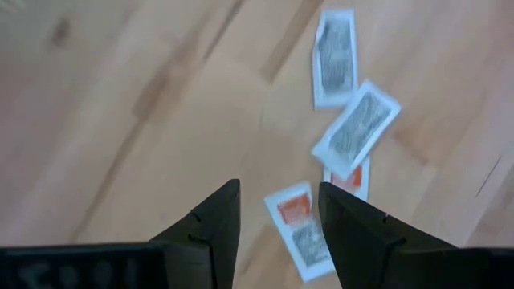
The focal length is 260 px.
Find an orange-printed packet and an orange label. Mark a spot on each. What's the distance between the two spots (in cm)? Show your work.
Orange-printed packet: at (356, 185), depth ~ 17.5 cm
Orange label: at (295, 208), depth ~ 17.2 cm
Gap in the image plane ~ 4.4 cm
Depth gap = 17.5 - 17.2 = 0.3 cm
Total distance = sqrt(gap in the image plane**2 + depth gap**2) = sqrt(4.4**2 + 0.3**2) = 4.4 cm
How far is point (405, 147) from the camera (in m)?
0.18
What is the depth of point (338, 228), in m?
0.09
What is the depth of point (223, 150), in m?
0.17
